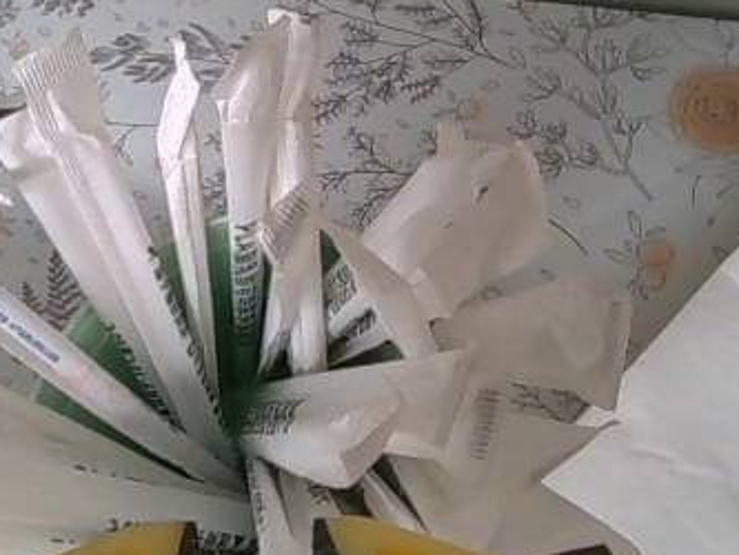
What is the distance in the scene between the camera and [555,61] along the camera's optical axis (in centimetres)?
37.6

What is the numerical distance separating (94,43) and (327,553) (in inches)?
14.89

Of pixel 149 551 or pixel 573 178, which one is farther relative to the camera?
pixel 573 178

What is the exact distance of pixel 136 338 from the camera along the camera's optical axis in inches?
6.28

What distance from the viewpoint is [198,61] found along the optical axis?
399 mm

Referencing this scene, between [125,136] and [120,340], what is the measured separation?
0.253 m

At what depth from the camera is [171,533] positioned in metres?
0.084

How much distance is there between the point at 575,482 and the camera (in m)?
0.290

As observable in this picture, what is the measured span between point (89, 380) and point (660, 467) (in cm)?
19.9

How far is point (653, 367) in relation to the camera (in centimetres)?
29.5

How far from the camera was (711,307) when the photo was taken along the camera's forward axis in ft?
0.962

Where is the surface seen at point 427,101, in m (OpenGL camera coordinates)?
(0.024, 0.077, -0.379)

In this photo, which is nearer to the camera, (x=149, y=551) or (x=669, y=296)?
(x=149, y=551)

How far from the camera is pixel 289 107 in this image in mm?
156

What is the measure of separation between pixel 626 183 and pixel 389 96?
104 millimetres

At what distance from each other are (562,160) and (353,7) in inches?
4.67

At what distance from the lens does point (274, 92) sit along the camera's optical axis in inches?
6.04

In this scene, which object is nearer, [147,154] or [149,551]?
[149,551]

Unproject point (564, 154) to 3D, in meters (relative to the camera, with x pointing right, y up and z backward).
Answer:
(0.078, 0.050, -0.364)

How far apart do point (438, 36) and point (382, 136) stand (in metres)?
0.053

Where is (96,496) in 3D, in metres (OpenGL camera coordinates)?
(-0.048, -0.039, -0.149)
